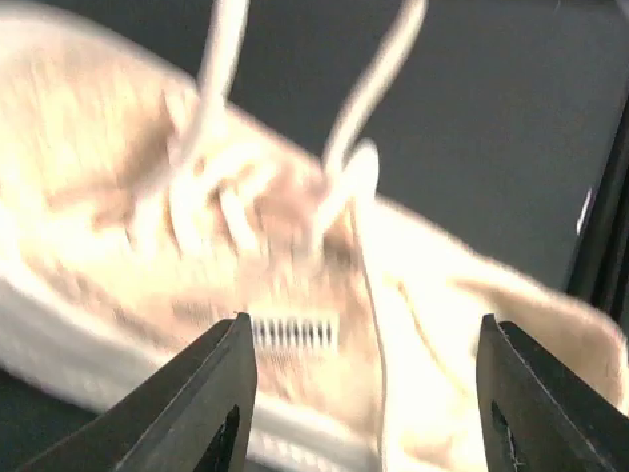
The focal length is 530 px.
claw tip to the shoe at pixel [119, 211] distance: 89 mm
